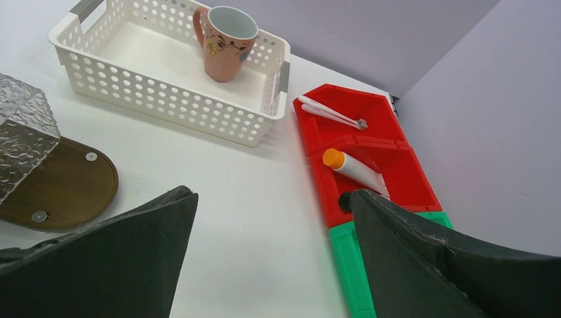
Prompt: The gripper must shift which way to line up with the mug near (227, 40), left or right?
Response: left

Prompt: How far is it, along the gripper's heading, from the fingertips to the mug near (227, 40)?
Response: roughly 32.2 cm

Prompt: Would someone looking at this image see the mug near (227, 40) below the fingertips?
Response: no

